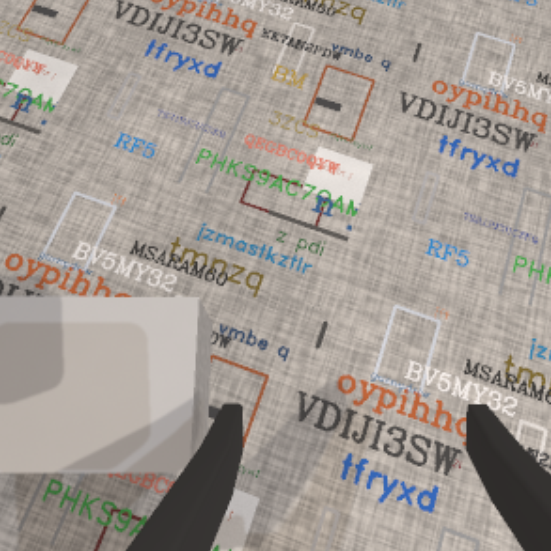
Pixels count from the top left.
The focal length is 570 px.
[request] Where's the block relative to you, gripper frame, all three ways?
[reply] left by 9.2cm, up by 0.2cm, forward by 2.0cm
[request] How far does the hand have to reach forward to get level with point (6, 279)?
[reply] 8.3cm
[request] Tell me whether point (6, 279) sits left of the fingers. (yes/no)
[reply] yes
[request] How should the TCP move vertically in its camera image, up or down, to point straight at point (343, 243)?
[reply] up
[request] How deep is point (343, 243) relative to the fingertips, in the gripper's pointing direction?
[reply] 10.1cm
